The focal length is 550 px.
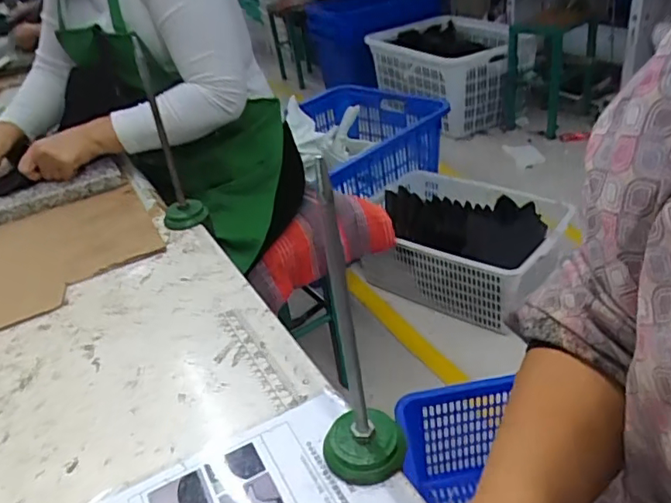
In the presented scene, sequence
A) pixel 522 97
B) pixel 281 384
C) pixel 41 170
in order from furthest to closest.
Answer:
pixel 522 97, pixel 41 170, pixel 281 384

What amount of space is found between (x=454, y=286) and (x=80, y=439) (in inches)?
44.81

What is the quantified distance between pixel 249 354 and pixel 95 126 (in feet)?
1.603

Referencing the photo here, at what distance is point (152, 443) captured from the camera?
1.477 ft

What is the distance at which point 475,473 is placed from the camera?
1.126 meters

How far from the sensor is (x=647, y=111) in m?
0.247

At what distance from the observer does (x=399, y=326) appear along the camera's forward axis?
5.150 feet

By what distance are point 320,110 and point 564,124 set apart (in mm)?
1202

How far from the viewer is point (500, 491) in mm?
266

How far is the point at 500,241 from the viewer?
54.50 inches

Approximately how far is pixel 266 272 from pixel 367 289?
0.569 m

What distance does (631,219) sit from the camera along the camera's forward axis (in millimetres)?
255

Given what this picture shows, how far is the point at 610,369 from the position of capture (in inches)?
11.94

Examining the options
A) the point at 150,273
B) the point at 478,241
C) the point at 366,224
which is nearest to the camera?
the point at 150,273

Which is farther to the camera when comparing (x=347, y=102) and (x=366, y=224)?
(x=347, y=102)

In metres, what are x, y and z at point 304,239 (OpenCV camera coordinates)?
(-0.059, -0.023, 1.057)

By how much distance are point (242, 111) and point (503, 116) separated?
2.007m

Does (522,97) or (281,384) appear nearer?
(281,384)

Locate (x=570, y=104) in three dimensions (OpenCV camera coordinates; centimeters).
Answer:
(106.8, -66.7, 250.5)

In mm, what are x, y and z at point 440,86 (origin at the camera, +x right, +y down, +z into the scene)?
(461, -726, 2420)

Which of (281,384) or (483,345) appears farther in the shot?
(483,345)

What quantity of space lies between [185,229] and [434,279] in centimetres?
89.6

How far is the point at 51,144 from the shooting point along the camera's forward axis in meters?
0.821
